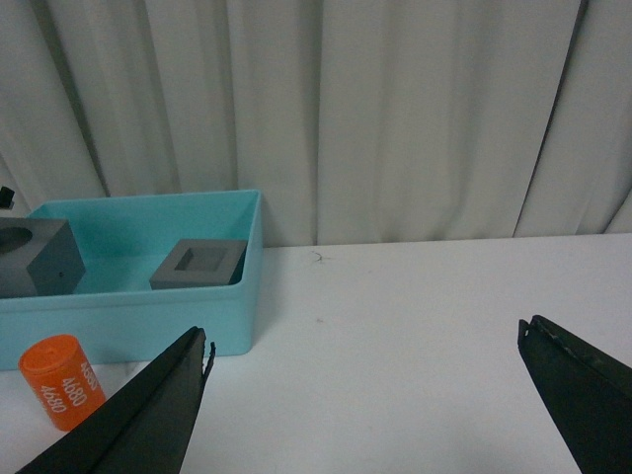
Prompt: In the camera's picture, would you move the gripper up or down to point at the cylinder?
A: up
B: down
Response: B: down

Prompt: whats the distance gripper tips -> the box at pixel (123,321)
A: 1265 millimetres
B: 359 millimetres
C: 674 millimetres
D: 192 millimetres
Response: B: 359 millimetres

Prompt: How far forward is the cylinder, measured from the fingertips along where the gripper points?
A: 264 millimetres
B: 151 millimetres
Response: B: 151 millimetres

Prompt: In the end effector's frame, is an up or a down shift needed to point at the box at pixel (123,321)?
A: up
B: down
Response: B: down

